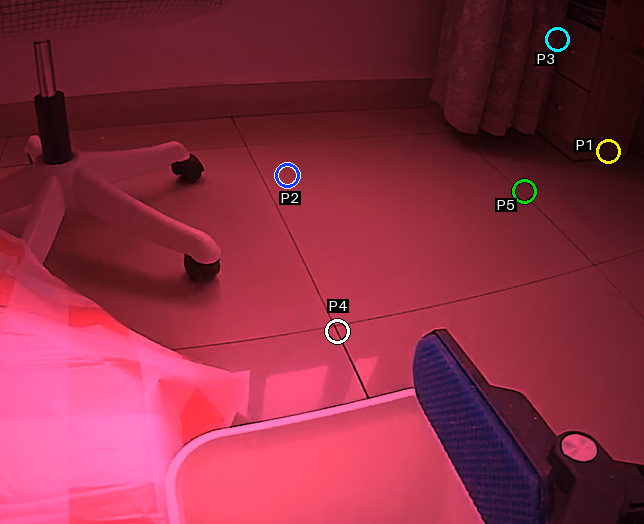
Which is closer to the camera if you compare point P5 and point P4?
point P4
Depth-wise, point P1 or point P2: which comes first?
point P2
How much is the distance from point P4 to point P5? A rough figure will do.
676 millimeters
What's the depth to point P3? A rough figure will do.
1234 millimeters
